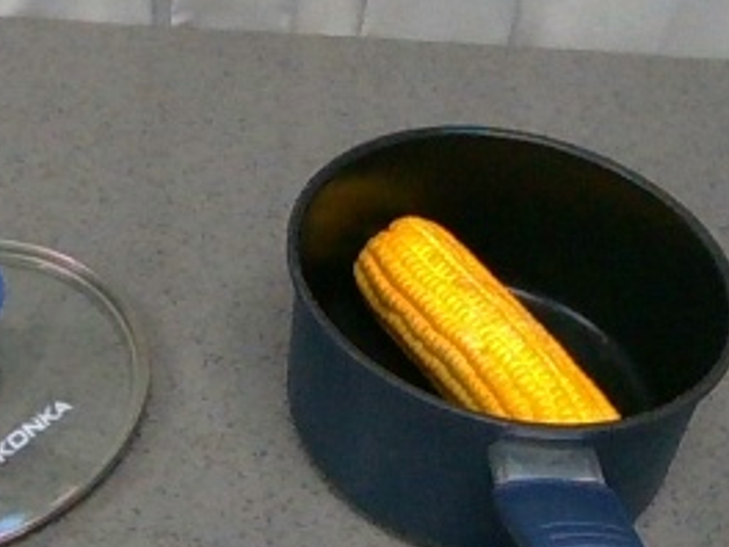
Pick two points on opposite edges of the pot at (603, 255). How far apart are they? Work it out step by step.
True span ≈ 13.2 cm
Edges: (310, 455), (672, 455)
Span in the image = 672 − 310 = 362 px
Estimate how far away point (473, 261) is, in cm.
45.9
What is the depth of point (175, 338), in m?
0.490
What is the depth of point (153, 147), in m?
0.613
